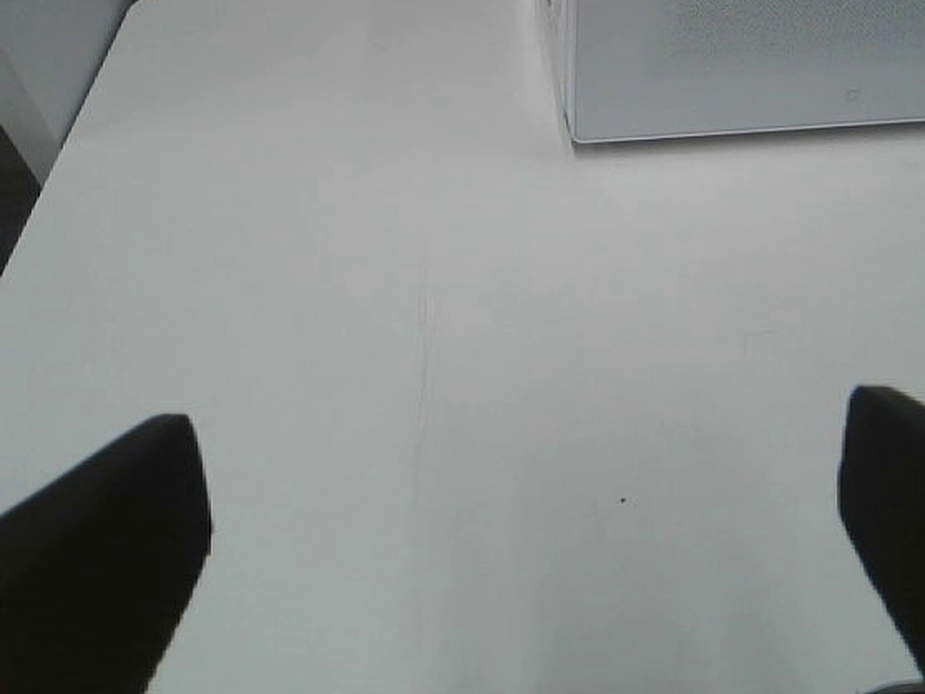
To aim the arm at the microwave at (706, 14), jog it 10.5 cm to the right and 3.7 cm up.
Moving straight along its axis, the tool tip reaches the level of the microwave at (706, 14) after 37.5 cm.
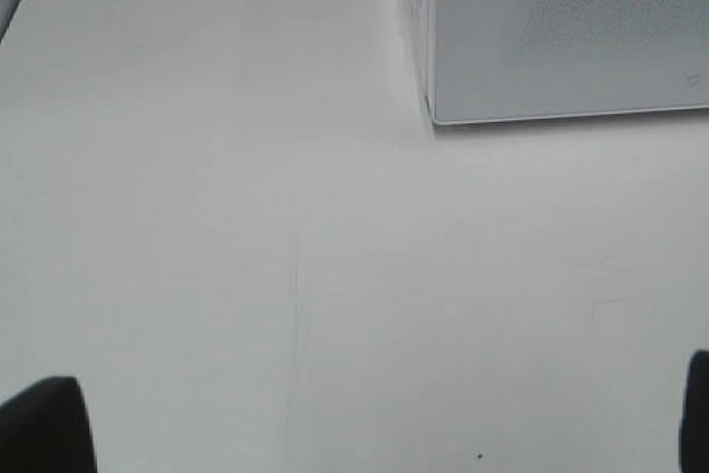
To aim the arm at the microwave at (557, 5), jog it 10.5 cm to the right and 3.7 cm up.
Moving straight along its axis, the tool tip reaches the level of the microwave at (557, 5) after 37.5 cm.
